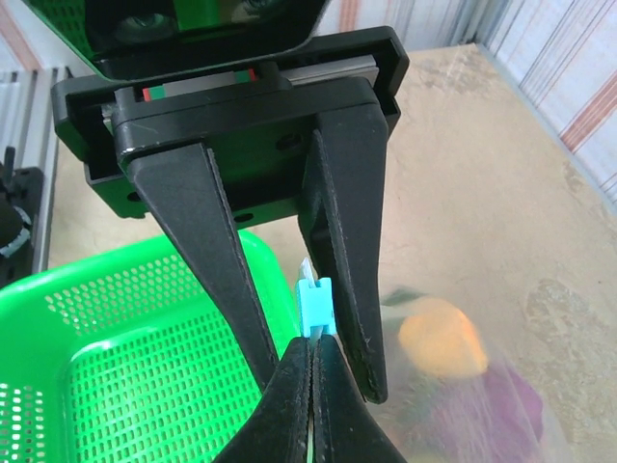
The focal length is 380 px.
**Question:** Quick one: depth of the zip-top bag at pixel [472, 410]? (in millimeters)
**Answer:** About 367 millimeters.

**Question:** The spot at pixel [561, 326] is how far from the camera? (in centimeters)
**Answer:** About 41.6 centimeters.

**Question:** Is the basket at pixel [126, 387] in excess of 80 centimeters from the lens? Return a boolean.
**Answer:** False

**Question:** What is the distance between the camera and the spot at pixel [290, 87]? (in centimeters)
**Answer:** About 10.5 centimeters.

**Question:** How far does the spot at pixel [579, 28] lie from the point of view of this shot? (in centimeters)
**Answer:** About 54.0 centimeters.

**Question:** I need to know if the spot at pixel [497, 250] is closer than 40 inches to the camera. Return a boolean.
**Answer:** True

